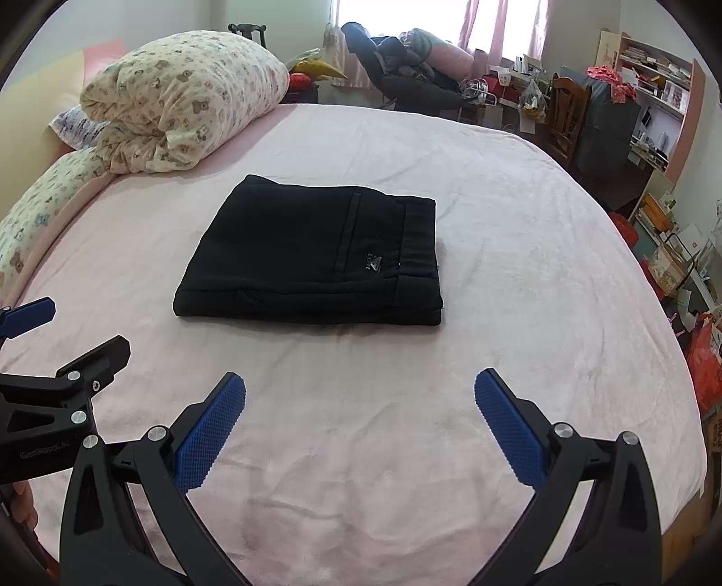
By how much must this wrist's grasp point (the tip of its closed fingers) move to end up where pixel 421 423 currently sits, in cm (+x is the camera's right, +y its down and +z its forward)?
(5.7, 8.4, 10.8)

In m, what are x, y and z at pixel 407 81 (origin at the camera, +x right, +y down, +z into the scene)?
(0.245, -1.093, 1.111)

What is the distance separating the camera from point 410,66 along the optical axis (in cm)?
108.9

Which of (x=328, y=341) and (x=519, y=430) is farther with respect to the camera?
(x=328, y=341)

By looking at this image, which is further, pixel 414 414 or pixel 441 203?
pixel 441 203

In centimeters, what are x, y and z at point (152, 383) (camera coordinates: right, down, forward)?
(-22.2, 9.6, 22.9)

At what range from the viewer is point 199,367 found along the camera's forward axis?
9.93 inches

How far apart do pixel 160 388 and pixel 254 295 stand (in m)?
0.149

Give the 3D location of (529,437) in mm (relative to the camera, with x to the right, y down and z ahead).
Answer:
(51, 43, 65)

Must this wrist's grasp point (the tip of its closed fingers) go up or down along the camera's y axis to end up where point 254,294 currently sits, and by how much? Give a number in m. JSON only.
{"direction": "up", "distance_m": 0.036}

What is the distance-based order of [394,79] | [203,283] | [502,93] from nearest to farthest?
[203,283] < [394,79] < [502,93]

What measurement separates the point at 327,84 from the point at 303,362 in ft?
7.362

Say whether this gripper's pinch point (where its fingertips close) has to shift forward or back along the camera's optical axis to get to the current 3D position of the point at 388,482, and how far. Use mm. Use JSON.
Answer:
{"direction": "forward", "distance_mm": 69}

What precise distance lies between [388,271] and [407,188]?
0.933ft

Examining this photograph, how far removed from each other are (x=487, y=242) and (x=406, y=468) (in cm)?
36.4

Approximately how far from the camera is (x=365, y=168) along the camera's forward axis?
55.9 cm

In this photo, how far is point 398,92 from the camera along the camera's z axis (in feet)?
3.804

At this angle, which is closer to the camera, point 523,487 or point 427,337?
point 523,487

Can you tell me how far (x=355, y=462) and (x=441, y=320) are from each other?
0.186 m

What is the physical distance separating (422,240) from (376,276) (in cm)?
8.9

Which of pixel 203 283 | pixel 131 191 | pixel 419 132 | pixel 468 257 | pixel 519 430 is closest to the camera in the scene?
pixel 519 430

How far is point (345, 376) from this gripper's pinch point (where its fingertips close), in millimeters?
145

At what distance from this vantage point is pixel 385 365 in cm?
27.6

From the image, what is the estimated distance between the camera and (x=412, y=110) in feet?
4.152

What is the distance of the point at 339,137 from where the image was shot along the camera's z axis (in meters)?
0.682

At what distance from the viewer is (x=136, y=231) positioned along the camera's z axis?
387 millimetres

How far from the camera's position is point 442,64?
108.6 cm
